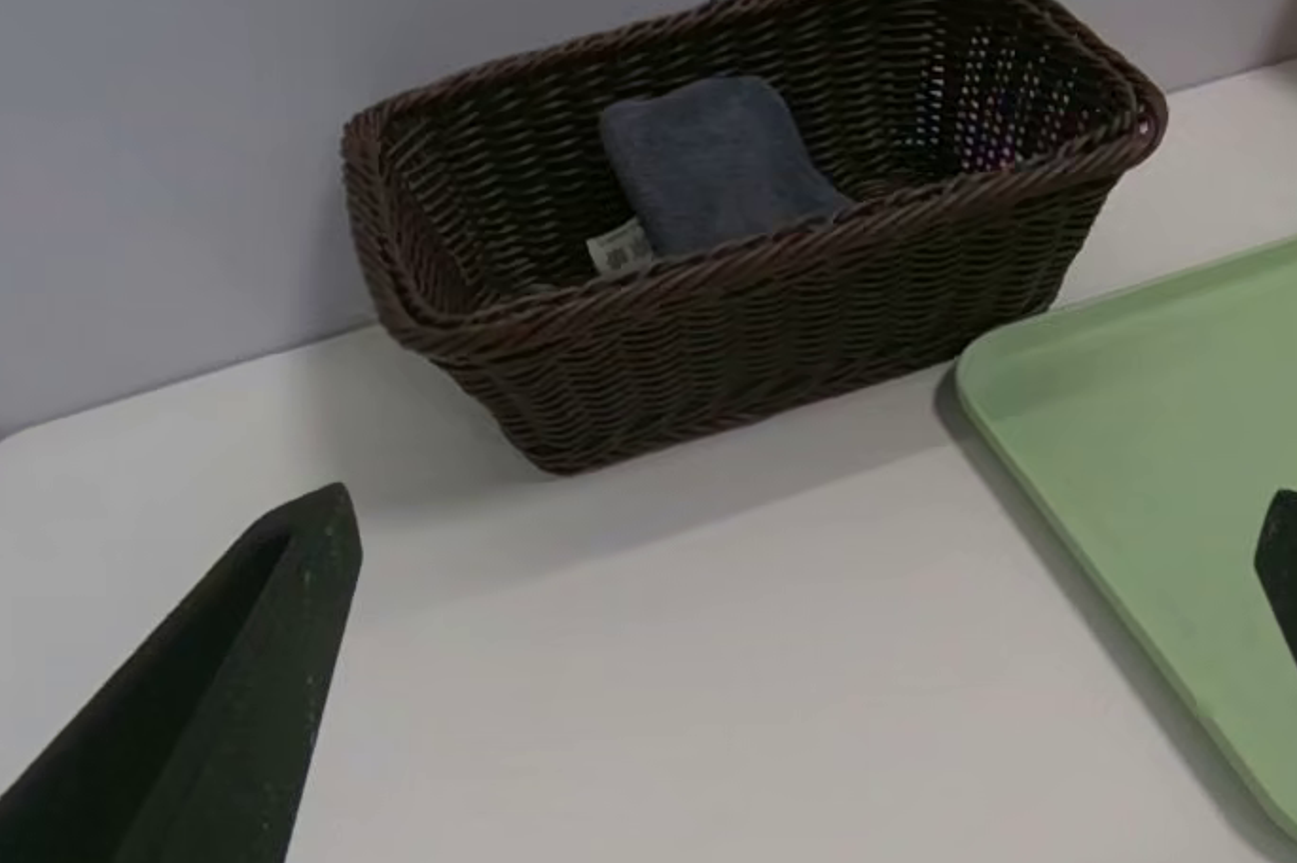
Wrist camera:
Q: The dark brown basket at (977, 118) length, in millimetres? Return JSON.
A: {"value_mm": 293}
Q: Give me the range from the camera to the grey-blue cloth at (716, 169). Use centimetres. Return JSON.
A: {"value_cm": 51.5}
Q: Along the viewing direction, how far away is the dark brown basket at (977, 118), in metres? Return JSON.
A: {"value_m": 0.555}
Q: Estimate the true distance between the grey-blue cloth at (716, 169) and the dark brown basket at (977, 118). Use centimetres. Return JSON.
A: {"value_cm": 13.1}
